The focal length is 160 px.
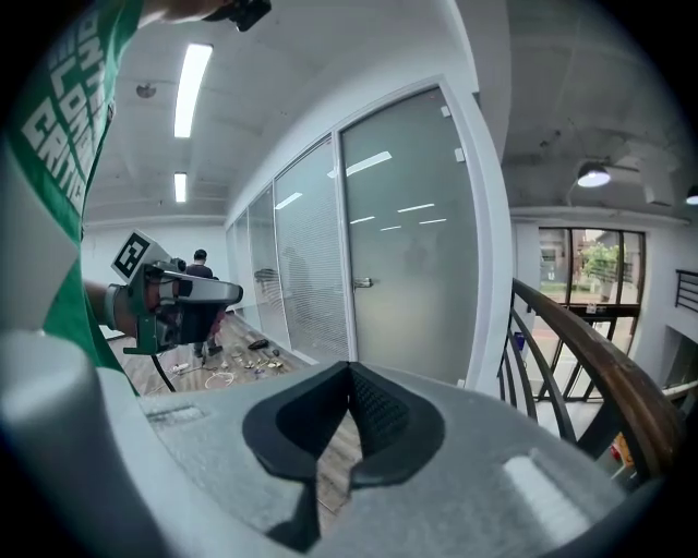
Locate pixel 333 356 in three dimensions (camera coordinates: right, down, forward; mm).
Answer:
(-187, 770, 1559)

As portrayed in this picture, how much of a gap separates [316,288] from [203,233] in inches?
165.95

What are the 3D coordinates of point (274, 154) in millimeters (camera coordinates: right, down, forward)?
(-1034, -1679, 1775)

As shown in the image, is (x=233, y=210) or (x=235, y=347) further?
(x=233, y=210)

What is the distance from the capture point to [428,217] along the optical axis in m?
0.881

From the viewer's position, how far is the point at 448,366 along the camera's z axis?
0.898 m

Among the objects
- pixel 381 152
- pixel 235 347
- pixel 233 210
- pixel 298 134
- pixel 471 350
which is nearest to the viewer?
pixel 471 350

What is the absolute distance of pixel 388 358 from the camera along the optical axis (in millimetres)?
1176

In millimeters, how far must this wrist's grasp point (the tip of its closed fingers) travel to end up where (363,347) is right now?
1319

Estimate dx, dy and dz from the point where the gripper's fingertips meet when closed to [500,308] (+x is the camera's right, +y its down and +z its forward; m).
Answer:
(0.742, 0.091, 0.548)

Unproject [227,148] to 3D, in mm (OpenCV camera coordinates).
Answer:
(-2403, -2538, 2237)

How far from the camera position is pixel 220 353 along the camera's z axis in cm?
197.6

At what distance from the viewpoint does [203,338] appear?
18.9 cm

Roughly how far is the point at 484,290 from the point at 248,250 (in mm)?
3236

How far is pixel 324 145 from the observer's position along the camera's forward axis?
1.254m

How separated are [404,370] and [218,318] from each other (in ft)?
4.054

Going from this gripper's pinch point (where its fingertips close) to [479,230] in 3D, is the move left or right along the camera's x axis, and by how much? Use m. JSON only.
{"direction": "right", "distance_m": 0.653}

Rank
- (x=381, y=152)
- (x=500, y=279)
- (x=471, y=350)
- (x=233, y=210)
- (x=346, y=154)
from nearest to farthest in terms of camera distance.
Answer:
(x=500, y=279) < (x=471, y=350) < (x=381, y=152) < (x=346, y=154) < (x=233, y=210)

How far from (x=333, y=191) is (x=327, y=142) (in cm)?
51.4

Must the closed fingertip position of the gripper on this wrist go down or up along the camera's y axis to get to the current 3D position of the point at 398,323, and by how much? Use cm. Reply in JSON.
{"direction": "down", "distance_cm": 24.5}

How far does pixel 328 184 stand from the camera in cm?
128.3

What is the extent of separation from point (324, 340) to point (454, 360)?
46.03 inches

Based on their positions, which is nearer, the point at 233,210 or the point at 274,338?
the point at 274,338

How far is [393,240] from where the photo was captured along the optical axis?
1.042 m

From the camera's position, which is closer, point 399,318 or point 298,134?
point 399,318

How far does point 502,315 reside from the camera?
64.8 cm

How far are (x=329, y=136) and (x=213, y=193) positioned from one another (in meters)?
4.086
